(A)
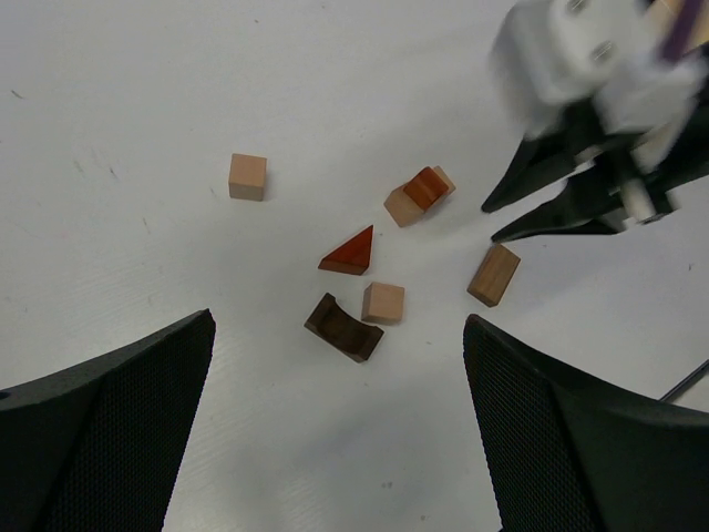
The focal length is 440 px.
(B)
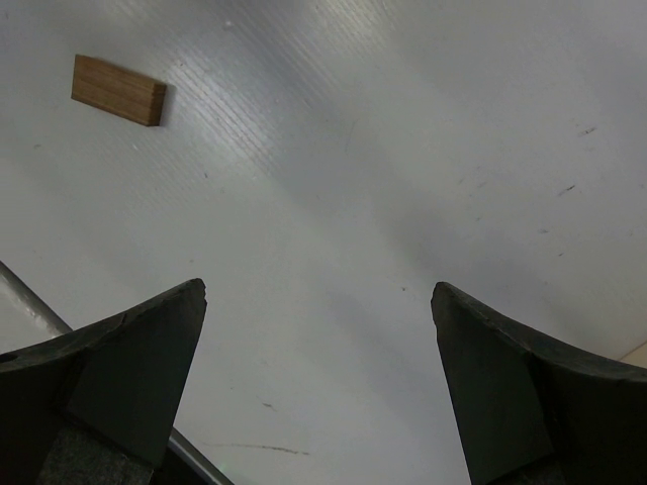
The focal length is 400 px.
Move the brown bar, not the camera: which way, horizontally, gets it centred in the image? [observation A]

left

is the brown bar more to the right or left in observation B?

left

